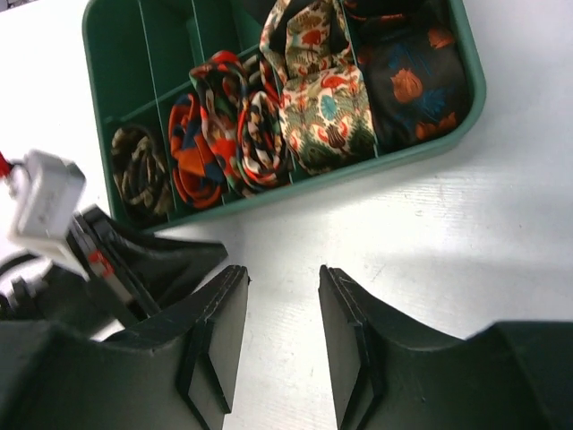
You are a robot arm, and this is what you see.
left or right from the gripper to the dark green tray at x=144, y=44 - Left
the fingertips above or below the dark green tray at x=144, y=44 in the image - Below
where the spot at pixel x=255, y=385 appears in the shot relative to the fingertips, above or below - Below
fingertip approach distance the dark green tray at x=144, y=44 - 27.6 centimeters
